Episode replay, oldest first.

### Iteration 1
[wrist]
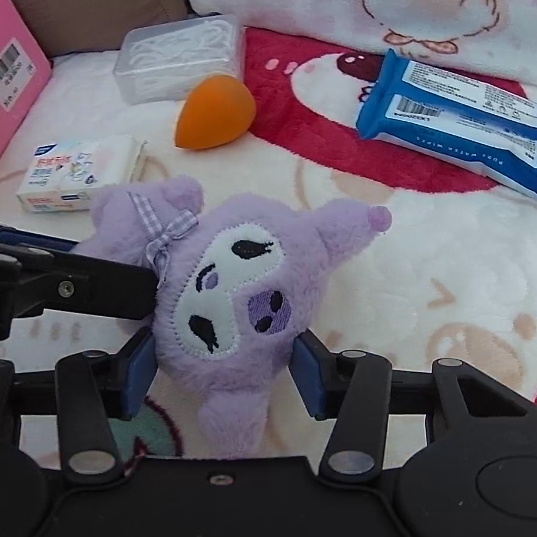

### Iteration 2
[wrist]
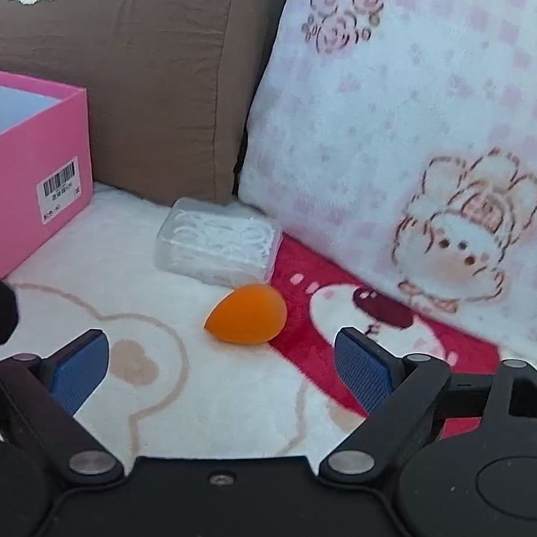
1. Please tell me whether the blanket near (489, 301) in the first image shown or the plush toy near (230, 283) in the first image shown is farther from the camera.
Probably the blanket.
